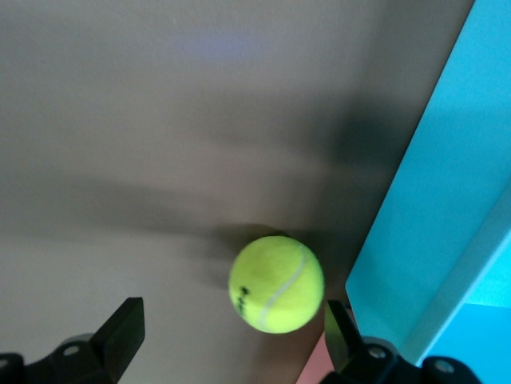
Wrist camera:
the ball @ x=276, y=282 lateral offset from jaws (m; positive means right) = 0.02
